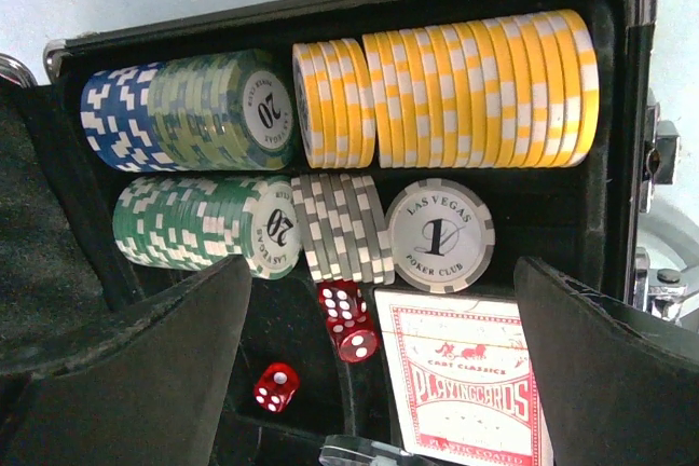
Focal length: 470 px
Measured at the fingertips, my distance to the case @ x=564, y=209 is 0.061 m.
